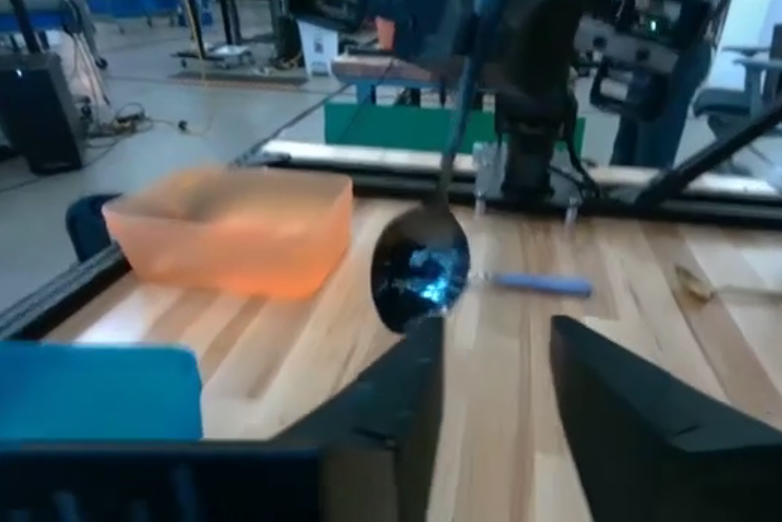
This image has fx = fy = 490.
Query: Measuring horizontal pixel position from the image's left edge, is the handle near column 546, row 283 nearer to that edge than the gold spoon near column 697, row 286?
(A) yes
(B) no
Result: A
Query: Numbering the items starting from the image's right edge, which gets number 1, the handle near column 546, row 283 or the gold spoon near column 697, row 286?
(A) the handle
(B) the gold spoon
Result: B
